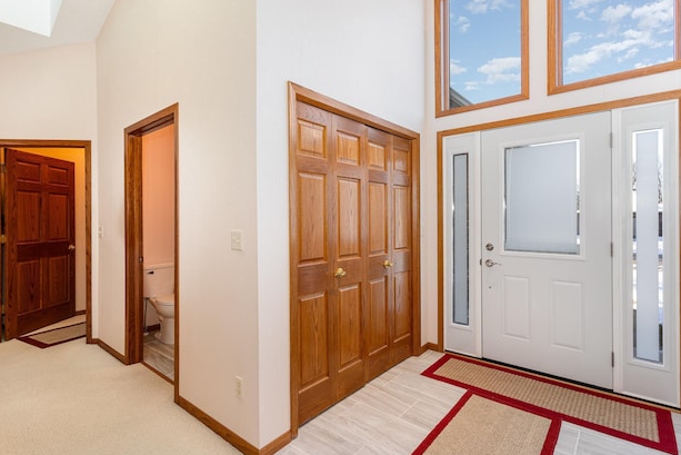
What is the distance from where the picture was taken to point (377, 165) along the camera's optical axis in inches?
109

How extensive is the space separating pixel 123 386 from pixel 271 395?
1.49 metres

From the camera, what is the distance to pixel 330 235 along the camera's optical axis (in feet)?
7.50

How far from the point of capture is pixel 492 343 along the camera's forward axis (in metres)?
3.07

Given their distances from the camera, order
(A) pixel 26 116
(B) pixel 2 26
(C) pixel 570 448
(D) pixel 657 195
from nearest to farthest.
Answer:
(C) pixel 570 448 < (D) pixel 657 195 < (B) pixel 2 26 < (A) pixel 26 116

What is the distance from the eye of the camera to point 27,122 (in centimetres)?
337

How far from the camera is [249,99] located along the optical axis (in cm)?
182

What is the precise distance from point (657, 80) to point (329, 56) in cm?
218

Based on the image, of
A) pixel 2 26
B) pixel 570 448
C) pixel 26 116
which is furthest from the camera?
pixel 26 116

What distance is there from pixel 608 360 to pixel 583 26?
2.49 metres

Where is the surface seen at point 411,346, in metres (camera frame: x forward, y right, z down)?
(3.22, 0.65, 1.08)

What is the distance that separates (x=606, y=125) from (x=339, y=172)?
1.95 metres

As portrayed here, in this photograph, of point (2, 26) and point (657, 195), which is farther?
point (2, 26)

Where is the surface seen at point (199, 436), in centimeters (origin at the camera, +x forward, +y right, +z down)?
(204, -82, 121)

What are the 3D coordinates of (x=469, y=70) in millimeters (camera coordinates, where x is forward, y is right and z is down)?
(3243, 1182, -1439)

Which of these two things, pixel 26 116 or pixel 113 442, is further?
pixel 26 116

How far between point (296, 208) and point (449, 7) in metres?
2.68

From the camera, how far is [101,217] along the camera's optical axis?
343 centimetres

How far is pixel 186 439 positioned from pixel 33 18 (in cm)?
368

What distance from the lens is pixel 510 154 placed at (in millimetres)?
2953

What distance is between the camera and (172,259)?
3851 mm

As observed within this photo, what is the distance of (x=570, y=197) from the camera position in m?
2.72

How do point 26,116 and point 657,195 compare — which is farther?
point 26,116
